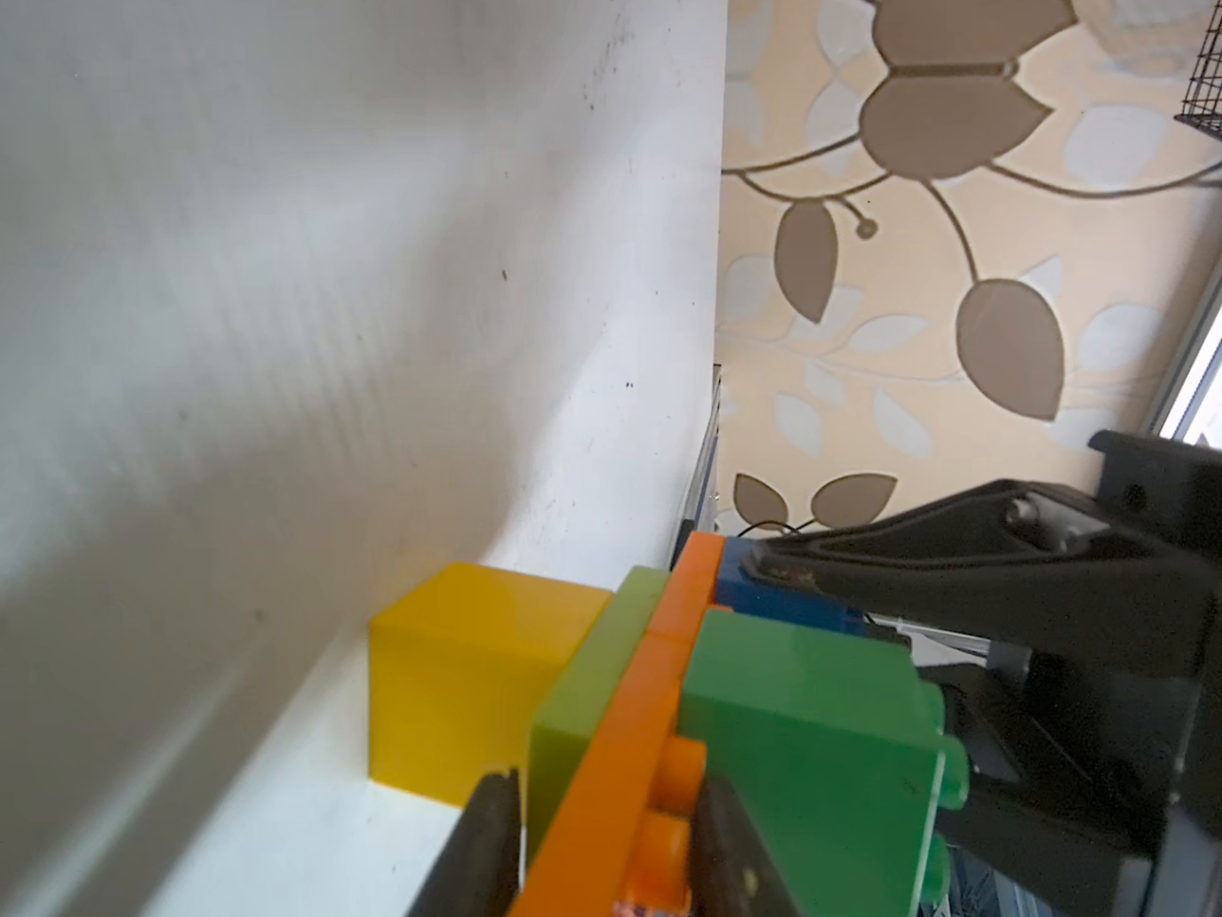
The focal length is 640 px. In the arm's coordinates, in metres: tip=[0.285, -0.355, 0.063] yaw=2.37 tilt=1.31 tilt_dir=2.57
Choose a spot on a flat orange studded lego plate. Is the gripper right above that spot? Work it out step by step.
Flat orange studded lego plate: pixel (643, 700)
Going straight down, the gripper lands at: (328, 745)
Offset right in the image ≈ 0.004 m
Offset up in the image ≈ 0.015 m
Image right, in the arm's axes = (cos(yaw), sin(yaw)) = (cos(2.37), sin(2.37)) = (-0.717, 0.697)
Image up, in the arm's axes = (-sin(yaw), cos(yaw)) = (-0.697, -0.717)
Move = offset right × image right + offset up × image up = 0.004 × (-0.717, 0.697) + 0.015 × (-0.697, -0.717) = (-0.013, -0.008) m
New position = tip + move = (0.285, -0.355) + (-0.013, -0.008) = (0.272, -0.363) m
Length of the move = √((-0.013)² + (-0.008)²) = 0.015 m
Lined up (within 0.02 m)? 0.015 < 0.02, so yes
